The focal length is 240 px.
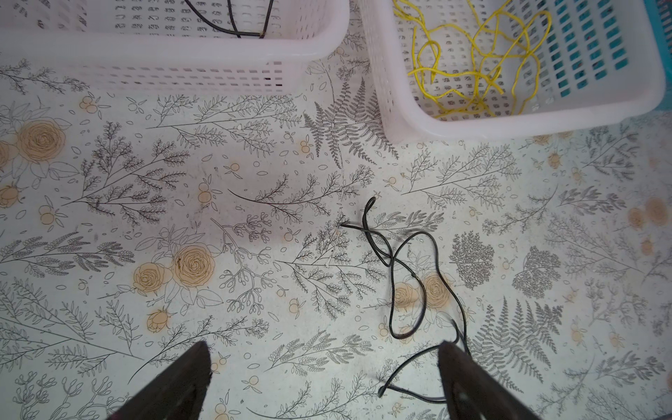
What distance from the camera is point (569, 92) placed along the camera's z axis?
26.1 centimetres

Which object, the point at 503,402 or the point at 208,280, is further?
the point at 208,280

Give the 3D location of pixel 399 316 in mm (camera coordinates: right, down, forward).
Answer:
(81, 98, 259)

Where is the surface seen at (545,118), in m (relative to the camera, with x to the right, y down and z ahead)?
(0.174, -0.076, 0.186)

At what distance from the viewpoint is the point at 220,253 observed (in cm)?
23.9

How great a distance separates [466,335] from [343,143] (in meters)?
0.249

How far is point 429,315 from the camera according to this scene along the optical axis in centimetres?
26.5

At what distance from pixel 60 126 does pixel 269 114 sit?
0.655 feet

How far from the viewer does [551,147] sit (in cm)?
31.6

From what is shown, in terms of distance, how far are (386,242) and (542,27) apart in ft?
0.977

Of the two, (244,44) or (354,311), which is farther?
(354,311)

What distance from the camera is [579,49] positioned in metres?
0.250

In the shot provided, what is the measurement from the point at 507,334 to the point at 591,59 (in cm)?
28.8

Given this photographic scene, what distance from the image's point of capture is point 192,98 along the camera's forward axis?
252 mm

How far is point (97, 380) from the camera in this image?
0.695 ft

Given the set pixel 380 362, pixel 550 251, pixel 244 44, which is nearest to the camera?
pixel 244 44

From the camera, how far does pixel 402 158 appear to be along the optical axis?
280mm
